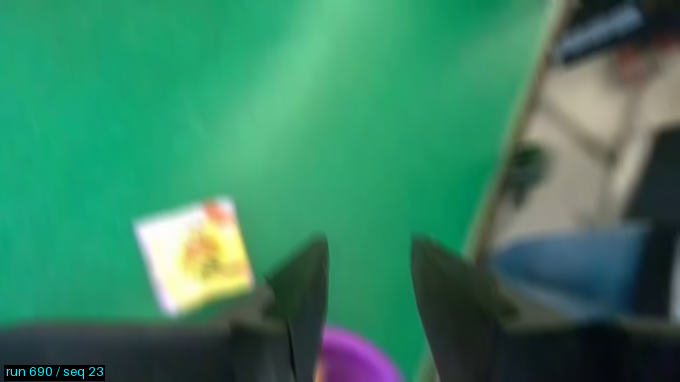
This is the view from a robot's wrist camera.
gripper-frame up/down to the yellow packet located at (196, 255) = 10.3 centimetres down
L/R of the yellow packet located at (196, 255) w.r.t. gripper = left
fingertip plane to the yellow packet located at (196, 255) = 17.6 centimetres
